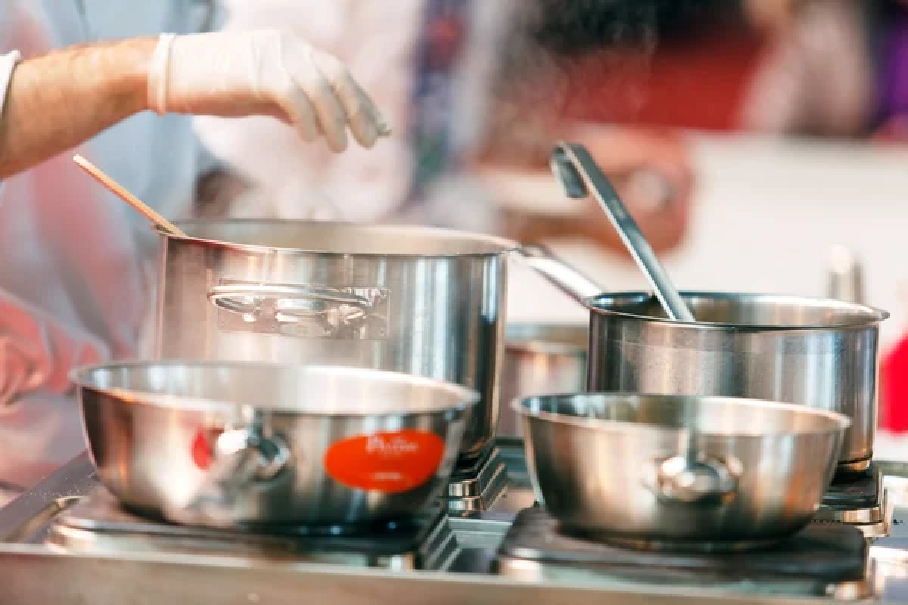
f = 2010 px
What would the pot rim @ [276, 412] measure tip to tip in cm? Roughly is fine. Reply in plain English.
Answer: 23 cm, roughly.
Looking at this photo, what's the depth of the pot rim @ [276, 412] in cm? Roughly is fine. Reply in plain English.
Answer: The camera is 113 cm from the pot rim @ [276, 412].
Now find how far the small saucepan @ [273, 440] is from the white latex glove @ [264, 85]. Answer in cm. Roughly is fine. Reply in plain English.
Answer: Around 53 cm.
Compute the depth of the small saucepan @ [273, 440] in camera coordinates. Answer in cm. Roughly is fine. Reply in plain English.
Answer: I'd say 113 cm.
